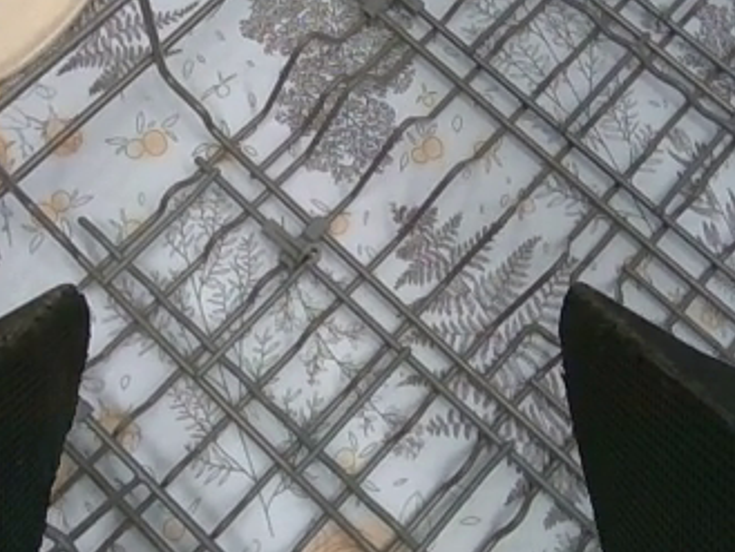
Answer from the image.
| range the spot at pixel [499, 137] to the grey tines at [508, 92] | 1.0 inches |
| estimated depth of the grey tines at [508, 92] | 16.8 inches |
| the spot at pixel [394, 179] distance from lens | 16.3 inches |
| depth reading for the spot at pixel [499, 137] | 16.4 inches |
